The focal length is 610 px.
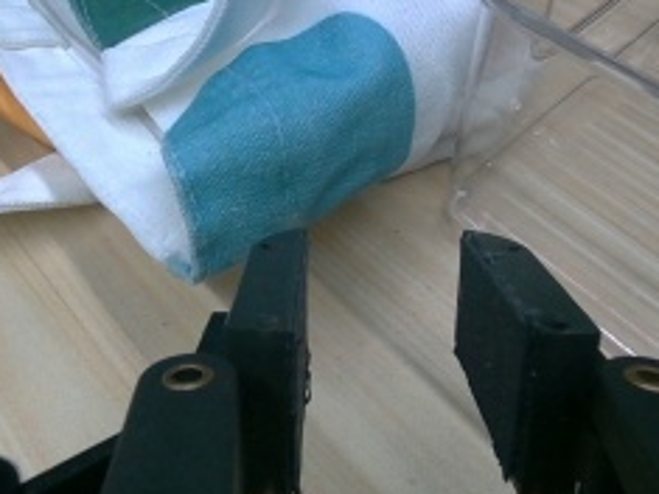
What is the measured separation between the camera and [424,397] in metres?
0.15

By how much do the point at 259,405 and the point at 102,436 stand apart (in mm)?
94

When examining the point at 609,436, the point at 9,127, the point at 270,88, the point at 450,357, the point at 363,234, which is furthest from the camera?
the point at 9,127

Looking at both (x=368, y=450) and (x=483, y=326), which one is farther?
(x=368, y=450)

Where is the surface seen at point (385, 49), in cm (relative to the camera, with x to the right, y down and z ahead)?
(1.3, -4.6, 14.2)

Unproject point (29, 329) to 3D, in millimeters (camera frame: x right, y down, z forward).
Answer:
(-83, 23, 169)

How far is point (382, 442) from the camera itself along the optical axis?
0.487ft

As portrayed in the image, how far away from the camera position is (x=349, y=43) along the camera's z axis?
0.466 feet

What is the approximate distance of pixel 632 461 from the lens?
0.195 feet

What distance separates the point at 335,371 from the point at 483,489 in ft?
0.15

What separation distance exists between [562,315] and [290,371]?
34 mm

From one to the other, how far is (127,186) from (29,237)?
0.168ft

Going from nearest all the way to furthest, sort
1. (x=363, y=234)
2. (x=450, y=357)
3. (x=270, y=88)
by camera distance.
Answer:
(x=270, y=88)
(x=450, y=357)
(x=363, y=234)

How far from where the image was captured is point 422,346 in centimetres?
16.1

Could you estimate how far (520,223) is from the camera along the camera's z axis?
180mm

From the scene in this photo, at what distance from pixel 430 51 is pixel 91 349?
117 mm

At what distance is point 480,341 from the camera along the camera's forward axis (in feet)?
0.29

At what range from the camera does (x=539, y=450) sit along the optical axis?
0.250 feet

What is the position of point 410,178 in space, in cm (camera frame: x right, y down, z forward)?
(2.6, -2.2, 19.1)

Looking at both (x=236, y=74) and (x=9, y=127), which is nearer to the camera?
(x=236, y=74)

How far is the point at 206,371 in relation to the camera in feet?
0.23

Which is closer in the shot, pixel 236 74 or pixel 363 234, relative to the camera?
pixel 236 74

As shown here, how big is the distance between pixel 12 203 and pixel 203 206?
0.09 meters
